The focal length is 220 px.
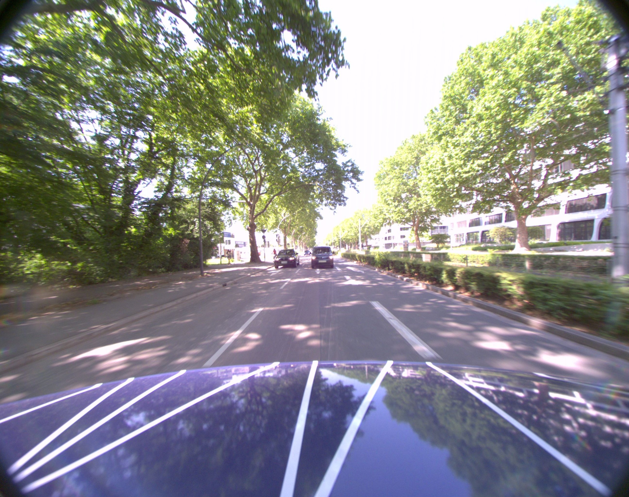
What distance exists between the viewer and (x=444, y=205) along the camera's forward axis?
3515cm

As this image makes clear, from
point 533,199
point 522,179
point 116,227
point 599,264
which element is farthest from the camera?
point 522,179

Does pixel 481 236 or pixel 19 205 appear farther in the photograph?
pixel 481 236

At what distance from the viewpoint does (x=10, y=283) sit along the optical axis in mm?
8221

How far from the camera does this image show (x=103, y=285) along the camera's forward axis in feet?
36.6

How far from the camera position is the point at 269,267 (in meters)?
20.8

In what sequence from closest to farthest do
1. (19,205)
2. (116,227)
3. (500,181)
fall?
(19,205)
(116,227)
(500,181)

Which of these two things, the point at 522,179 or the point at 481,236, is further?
the point at 481,236

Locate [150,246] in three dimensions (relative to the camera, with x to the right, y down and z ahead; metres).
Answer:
(-10.43, -0.27, 13.92)

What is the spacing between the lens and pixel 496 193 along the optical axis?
83.7ft

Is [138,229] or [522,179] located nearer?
[138,229]

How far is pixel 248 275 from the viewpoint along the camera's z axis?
15.0 m

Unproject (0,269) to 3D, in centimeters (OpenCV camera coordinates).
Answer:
(-1248, 73, 876)

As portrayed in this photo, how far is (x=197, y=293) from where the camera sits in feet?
29.3

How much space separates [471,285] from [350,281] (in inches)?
201

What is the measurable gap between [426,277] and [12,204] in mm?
14988

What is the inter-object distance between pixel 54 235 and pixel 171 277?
6.37m

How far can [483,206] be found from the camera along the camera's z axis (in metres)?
28.3

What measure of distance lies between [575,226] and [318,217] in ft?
149

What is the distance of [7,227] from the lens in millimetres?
9090

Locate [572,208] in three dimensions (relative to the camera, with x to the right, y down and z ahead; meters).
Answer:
(41.49, -6.88, 35.67)

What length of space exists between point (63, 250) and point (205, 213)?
39.7ft

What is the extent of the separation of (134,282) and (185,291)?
548cm
